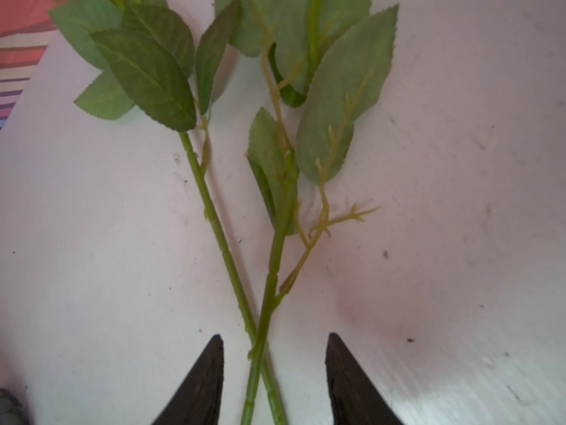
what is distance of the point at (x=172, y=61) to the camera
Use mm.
119 mm.
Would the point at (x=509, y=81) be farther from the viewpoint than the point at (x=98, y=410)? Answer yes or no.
No.
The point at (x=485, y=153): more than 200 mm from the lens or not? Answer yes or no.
No.
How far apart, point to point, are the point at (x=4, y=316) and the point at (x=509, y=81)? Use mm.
398 mm.
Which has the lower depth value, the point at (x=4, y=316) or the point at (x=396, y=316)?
The point at (x=396, y=316).
